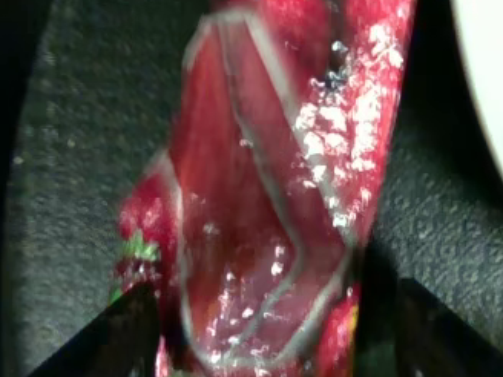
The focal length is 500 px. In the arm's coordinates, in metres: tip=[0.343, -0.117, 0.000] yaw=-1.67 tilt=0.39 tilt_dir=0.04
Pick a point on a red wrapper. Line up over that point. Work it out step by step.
Red wrapper: pixel (246, 216)
Spot straight below the gripper: (275, 307)
Gap right in the image ~ -0.003 m
Gap up in the image ~ 0.021 m
Image right, in the arm's axes = (cos(yaw), sin(yaw)) = (cos(-1.67), sin(-1.67)) = (-0.099, -0.995)
Image up, in the arm's axes = (-sin(yaw), cos(yaw)) = (0.995, -0.099)
Move = gap right * image right + gap up * image up = -0.003 * (-0.099, -0.995) + 0.021 * (0.995, -0.099) = (0.021, 0.001) m
New position = tip + move = (0.343, -0.117) + (0.021, 0.001) = (0.364, -0.116) m
Length of the move = sqrt(0.021**2 + 0.001**2) = 0.021 m
Already lined up (within 0.02 m)? 0.021 >= 0.02, so no
